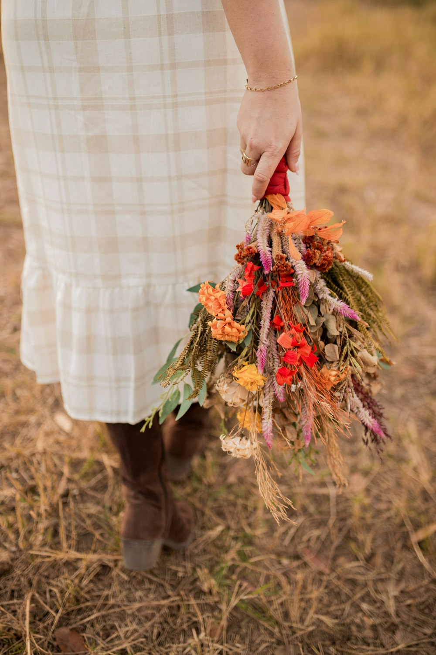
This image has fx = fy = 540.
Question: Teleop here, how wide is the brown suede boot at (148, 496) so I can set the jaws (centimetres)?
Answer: Approximately 8.2 centimetres.

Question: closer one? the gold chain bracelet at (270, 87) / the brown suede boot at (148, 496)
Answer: The gold chain bracelet is nearer.

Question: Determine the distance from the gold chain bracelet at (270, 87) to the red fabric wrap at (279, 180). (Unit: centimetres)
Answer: roughly 11.4 centimetres

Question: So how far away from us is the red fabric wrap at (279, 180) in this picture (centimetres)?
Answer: About 70.9 centimetres from the camera.

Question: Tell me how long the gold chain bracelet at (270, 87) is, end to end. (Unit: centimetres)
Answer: Roughly 6.2 centimetres.

